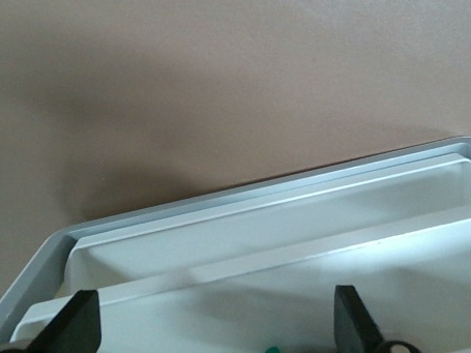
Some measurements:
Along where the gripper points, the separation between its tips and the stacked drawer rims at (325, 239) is 21 mm.
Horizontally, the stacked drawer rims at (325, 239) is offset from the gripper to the right.
